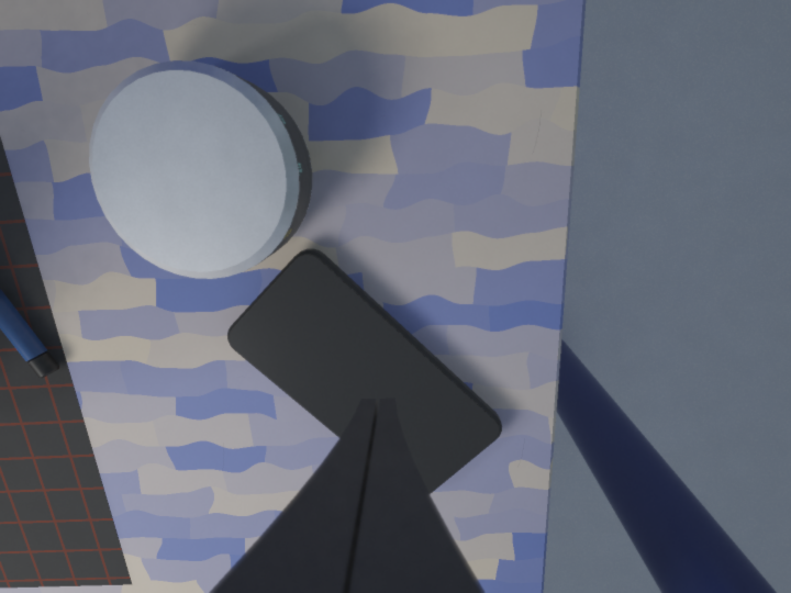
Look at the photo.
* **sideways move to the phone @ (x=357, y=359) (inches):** left by 0.6
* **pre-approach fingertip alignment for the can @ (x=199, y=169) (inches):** left by 2.9 / up by 2.9
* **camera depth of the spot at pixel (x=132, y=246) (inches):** 7.6
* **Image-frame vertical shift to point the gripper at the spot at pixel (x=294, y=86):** up
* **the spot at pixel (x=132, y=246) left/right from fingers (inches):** left by 4.2
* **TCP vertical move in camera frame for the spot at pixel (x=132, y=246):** up
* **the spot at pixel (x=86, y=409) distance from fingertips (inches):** 7.9
